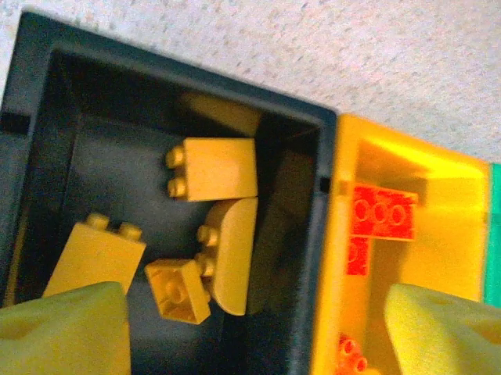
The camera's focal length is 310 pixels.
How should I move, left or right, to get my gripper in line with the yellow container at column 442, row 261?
right
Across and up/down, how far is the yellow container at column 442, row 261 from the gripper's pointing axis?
12.1 centimetres to the right and 5.8 centimetres down
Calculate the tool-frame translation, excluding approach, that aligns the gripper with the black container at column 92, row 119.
8.8 centimetres to the left and 3.2 centimetres up
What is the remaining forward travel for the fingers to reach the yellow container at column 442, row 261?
8.7 centimetres
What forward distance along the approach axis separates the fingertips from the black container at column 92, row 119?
9.2 centimetres
